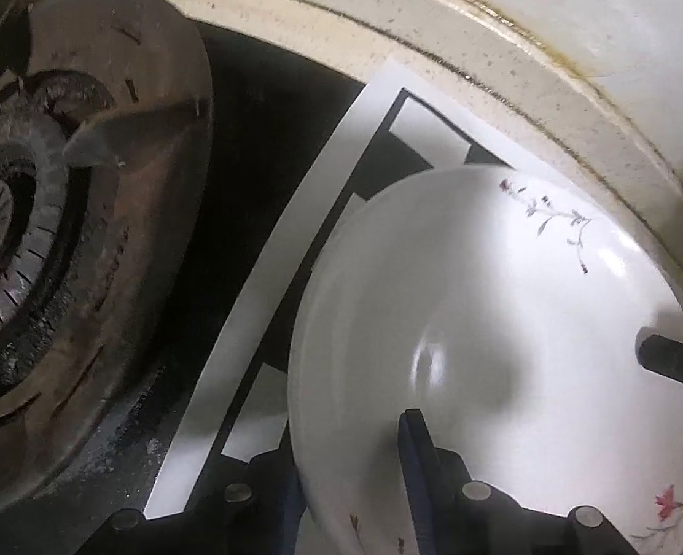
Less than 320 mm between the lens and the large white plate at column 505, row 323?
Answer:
yes
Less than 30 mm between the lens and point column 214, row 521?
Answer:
no
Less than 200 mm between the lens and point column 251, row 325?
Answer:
yes
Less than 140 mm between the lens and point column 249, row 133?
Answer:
no
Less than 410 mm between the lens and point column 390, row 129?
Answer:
yes
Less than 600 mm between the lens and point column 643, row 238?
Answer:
yes
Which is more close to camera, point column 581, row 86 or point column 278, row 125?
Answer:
Of point column 581, row 86 and point column 278, row 125, the one in front from the camera's view is point column 278, row 125.
